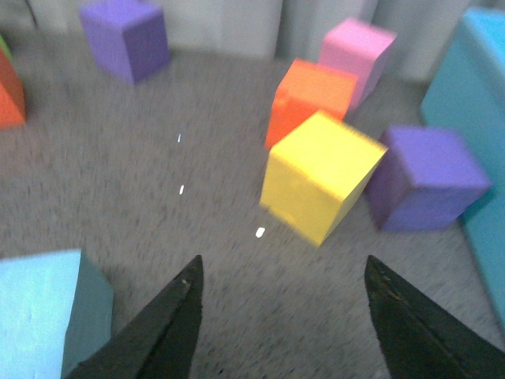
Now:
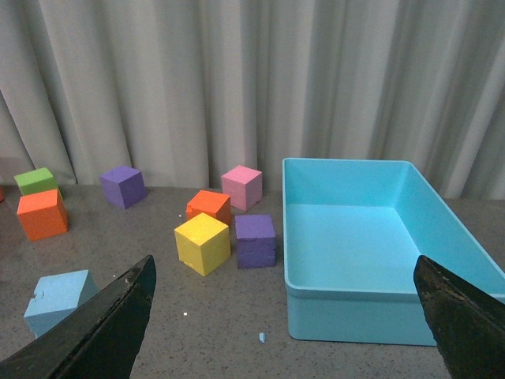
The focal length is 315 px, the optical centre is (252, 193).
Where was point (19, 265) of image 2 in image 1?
out of view
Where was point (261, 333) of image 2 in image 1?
out of view
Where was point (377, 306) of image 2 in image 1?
out of view
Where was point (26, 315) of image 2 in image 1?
out of view
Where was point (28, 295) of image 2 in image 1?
out of view
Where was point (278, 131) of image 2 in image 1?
hidden
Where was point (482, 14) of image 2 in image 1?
out of view
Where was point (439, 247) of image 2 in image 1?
out of view
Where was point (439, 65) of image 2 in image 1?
out of view
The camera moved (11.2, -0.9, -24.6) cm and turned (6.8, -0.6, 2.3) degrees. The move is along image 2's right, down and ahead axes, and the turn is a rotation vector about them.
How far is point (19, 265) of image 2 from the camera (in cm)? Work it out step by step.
In image 1: out of view, so can't triangulate
Estimated depth ≈ 50.4 cm
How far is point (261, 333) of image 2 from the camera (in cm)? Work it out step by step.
In image 1: out of view, so can't triangulate
Estimated depth ≈ 38.9 cm
